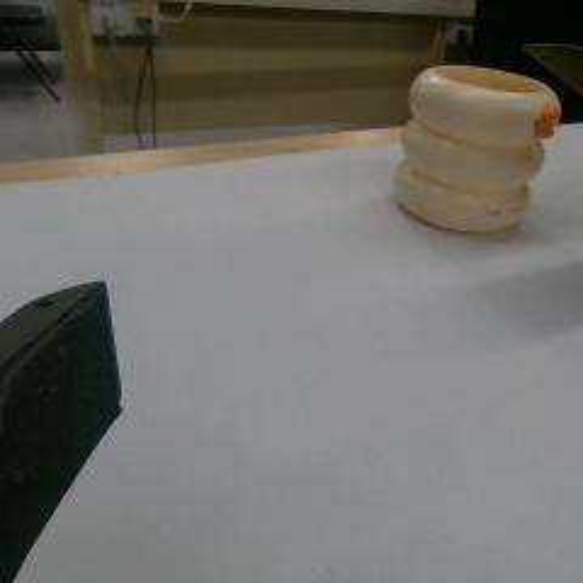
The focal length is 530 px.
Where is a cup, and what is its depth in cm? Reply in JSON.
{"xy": [487, 110], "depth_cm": 33.3}
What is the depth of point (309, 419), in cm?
22.5
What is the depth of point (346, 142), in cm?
60.1
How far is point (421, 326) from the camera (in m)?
0.288
